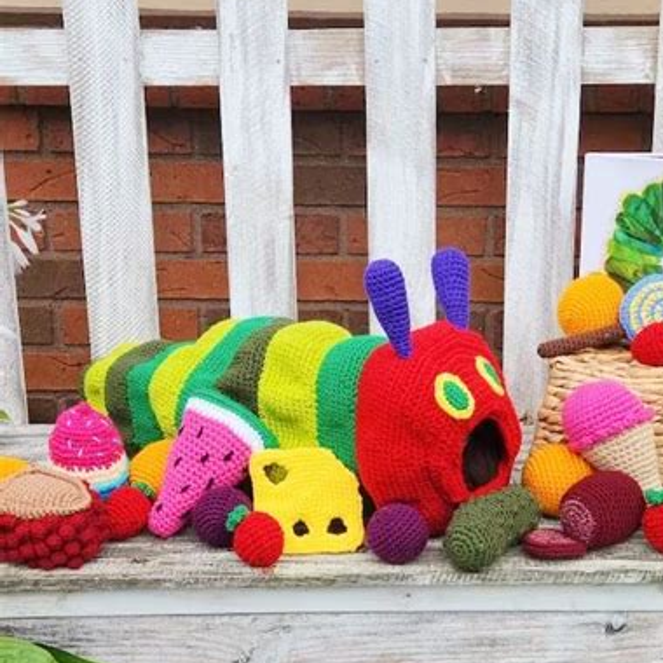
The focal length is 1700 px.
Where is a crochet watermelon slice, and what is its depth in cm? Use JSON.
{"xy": [206, 456], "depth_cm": 180.1}
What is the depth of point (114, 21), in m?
2.117
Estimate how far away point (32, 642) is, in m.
1.742
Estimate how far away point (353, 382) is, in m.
1.780
